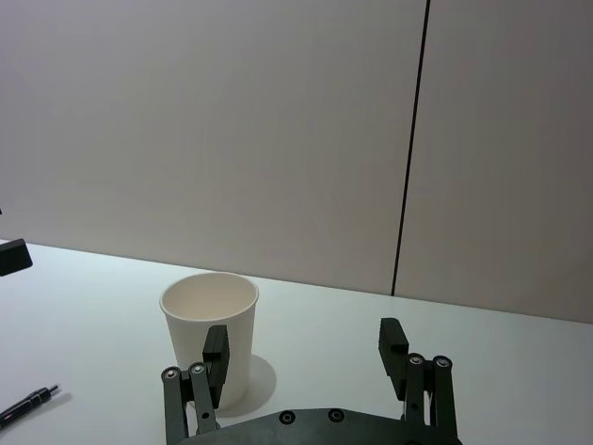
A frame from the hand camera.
1. depth of the surface at [335, 123]
Tell me briefly.
Somewhere near 494 millimeters.
2. Depth check: is the surface at [146, 424] in front of the surface at [507, 204] from the camera's point of view?
Yes.
3. How much distance lies between the surface at [201, 182] and the surface at [551, 137], point to point? Tell me briefly.
Around 466 millimeters, point to point.
4. Can you tell me which is farther away, the surface at [551, 137] or the surface at [201, 182]? Tell me briefly.
The surface at [201, 182].
5. is the surface at [232, 158] more distant from the lens than the surface at [571, 184]
Yes.
